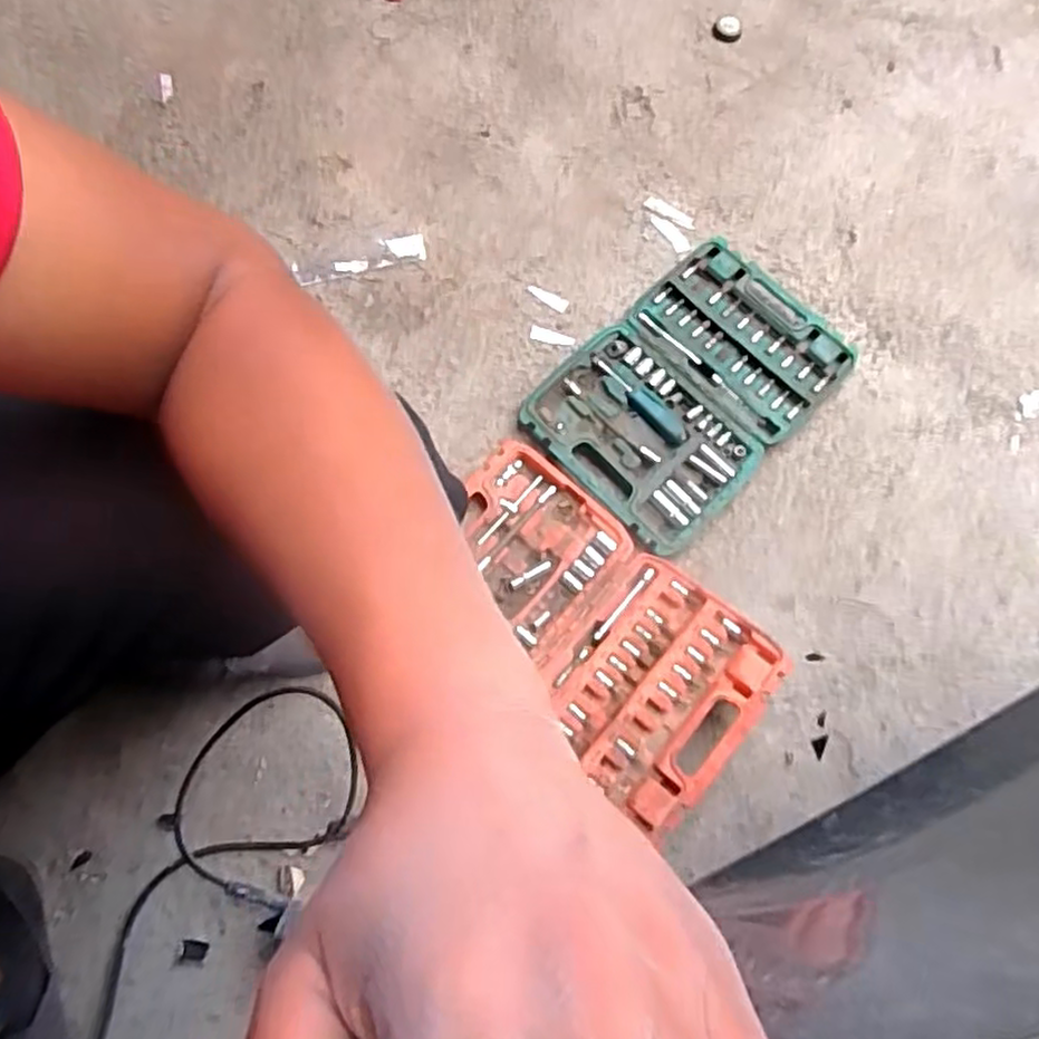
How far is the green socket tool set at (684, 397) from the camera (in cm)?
96.0
